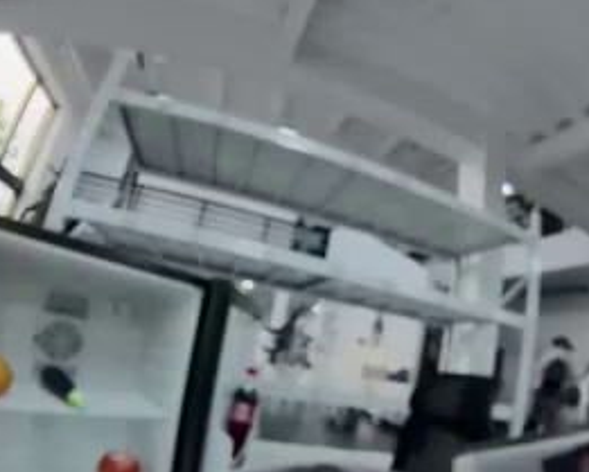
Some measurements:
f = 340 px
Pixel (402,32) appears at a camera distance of 177 centimeters.
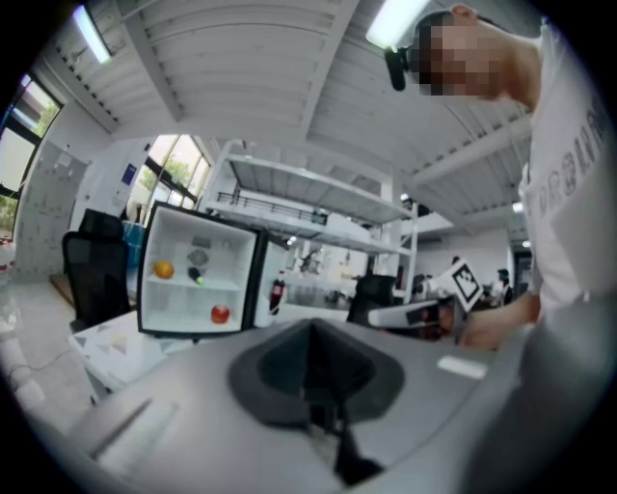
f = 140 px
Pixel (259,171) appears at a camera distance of 116 centimeters.
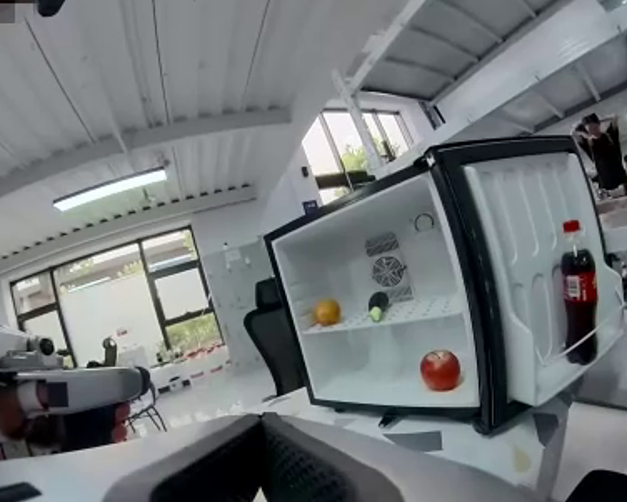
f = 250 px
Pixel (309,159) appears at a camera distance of 443 centimeters.
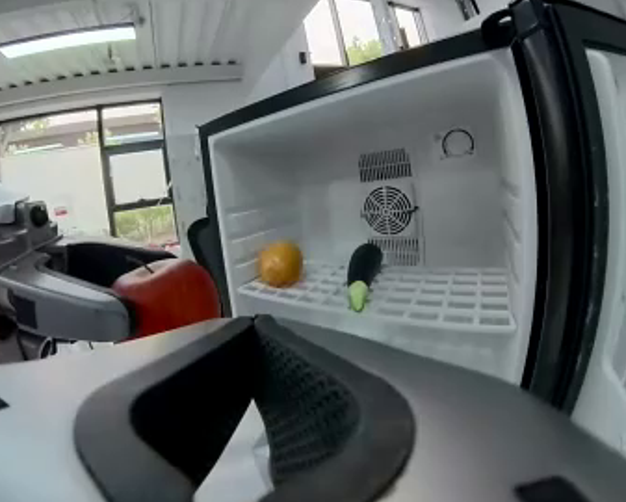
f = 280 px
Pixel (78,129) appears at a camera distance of 256 centimeters.
